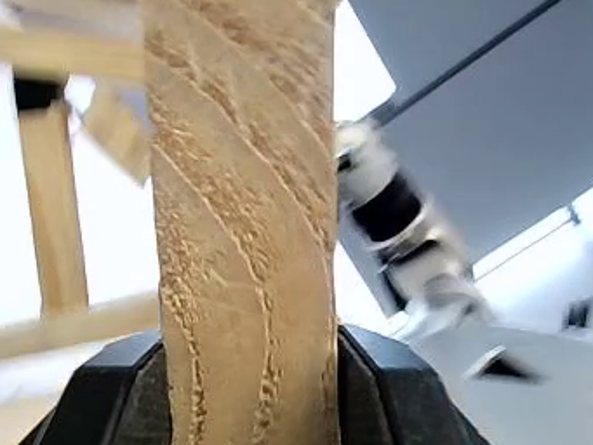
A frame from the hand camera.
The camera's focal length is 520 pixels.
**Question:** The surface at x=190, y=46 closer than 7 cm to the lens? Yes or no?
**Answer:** no

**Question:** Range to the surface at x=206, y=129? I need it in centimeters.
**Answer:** approx. 8.5 cm

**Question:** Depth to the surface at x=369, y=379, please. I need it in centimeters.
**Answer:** approx. 7.4 cm

